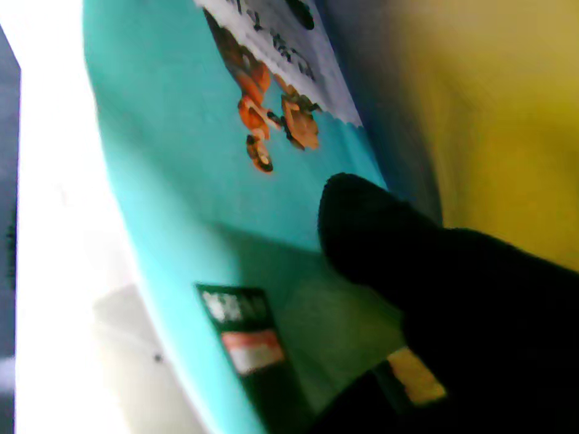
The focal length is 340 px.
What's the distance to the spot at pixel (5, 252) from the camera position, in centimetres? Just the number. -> 12.1
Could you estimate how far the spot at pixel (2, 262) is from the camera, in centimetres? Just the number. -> 12.1
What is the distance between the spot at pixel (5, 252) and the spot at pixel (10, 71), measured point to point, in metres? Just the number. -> 0.069
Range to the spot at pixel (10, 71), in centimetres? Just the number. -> 12.6
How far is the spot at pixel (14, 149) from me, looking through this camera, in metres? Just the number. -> 0.125
